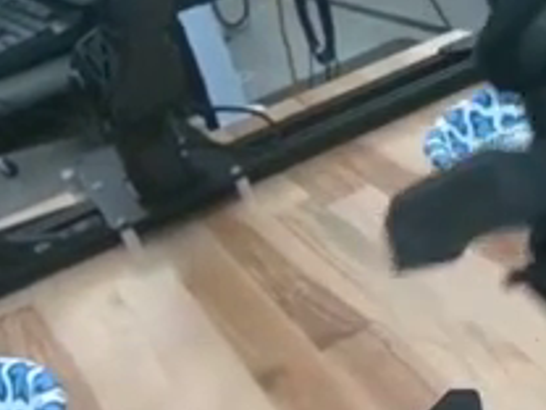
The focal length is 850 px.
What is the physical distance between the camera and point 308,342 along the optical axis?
0.548 meters

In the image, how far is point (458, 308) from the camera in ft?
1.720

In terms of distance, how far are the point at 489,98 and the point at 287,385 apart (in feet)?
1.079

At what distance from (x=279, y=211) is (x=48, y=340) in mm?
205

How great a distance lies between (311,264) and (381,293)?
80mm

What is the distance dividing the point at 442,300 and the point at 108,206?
1.195 feet

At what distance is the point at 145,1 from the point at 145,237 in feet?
0.730

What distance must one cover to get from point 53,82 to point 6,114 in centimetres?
6.5

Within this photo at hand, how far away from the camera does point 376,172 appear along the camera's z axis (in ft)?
2.438

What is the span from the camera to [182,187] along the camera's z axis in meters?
0.793

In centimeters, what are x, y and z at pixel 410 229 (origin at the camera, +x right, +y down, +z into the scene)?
(3.6, 0.6, 22.2)

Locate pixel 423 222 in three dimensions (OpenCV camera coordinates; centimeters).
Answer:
(3.9, 0.4, 21.8)

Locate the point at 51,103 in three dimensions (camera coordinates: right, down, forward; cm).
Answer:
(-24.9, -11.5, 107.6)

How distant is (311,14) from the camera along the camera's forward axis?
160.2 cm

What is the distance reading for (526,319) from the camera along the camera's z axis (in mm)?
492

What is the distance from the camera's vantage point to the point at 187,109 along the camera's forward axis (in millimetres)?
781

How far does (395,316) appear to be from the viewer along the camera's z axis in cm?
54.2

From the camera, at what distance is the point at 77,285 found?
0.734 m
